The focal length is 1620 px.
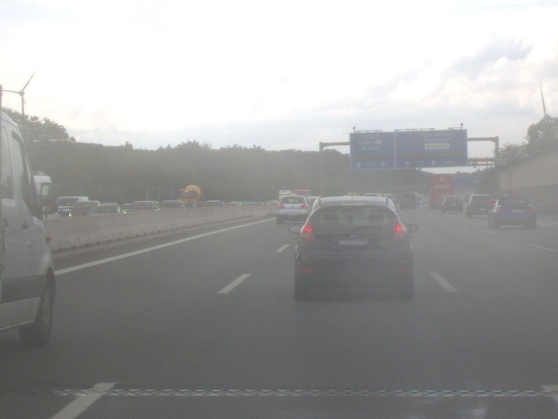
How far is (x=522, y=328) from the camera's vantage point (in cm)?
1777

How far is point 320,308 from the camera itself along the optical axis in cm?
2078

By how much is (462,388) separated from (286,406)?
5.81 feet

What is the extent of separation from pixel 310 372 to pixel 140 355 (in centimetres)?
236

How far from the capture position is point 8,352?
46.5 ft

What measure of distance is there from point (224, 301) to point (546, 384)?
1034 cm

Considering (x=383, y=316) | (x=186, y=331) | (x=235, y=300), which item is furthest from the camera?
(x=235, y=300)

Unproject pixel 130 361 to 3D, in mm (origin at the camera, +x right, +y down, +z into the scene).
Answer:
(-1329, 1353, 14596)

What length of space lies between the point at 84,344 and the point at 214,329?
1.98 meters

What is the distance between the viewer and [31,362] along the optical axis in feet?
48.4

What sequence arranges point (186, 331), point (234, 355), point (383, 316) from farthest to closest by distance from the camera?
point (383, 316) → point (186, 331) → point (234, 355)

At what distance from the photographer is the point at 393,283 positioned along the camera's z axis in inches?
815

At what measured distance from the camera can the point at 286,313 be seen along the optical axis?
66.8 ft

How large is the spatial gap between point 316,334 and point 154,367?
3543mm

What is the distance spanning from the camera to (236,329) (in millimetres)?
17873

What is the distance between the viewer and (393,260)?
812 inches

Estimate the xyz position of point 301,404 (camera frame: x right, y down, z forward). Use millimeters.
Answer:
(161, 1385, 11618)

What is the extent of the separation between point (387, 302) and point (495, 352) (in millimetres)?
5964

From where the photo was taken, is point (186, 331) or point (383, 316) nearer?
point (186, 331)

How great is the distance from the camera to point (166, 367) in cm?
1404

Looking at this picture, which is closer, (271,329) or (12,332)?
(12,332)

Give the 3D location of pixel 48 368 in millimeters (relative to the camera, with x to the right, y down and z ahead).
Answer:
(-1991, 1363, 14120)

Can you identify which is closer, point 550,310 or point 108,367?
point 108,367
